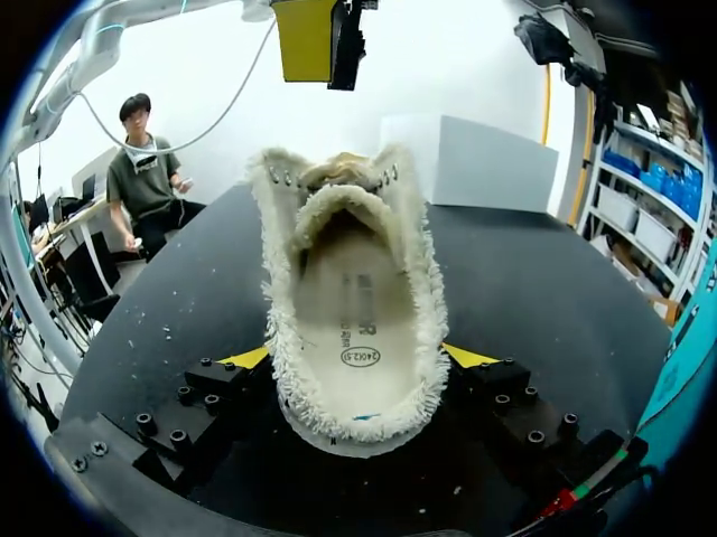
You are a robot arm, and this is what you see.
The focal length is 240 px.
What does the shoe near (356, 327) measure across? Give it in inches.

2.7 in

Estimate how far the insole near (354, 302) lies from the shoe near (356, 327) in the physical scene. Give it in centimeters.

1.6 cm

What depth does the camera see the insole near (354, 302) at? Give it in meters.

0.127 m

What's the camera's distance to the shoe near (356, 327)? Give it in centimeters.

11.5 cm

